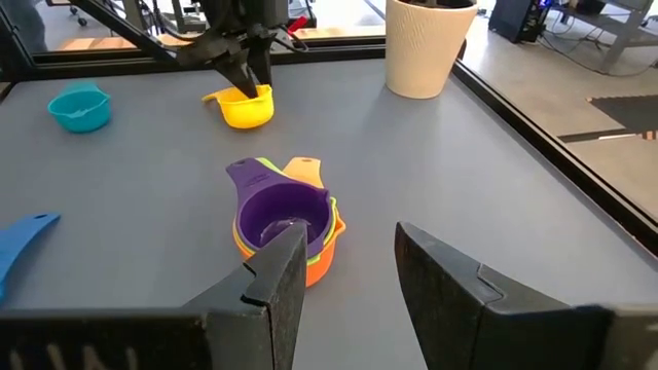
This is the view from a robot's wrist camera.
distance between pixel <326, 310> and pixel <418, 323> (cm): 19.6
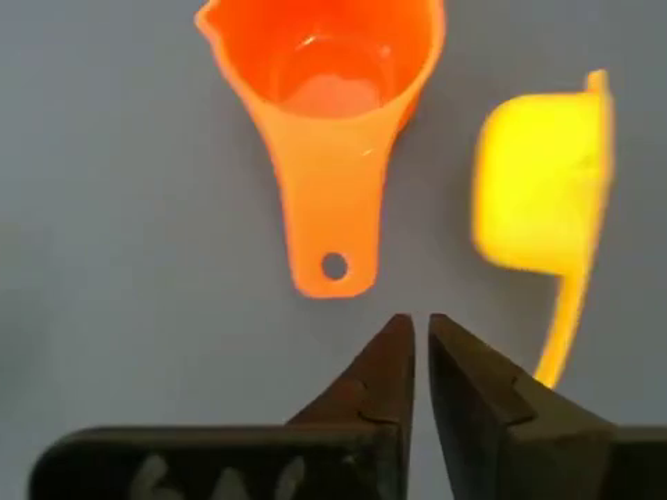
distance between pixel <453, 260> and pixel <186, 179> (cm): 12.5
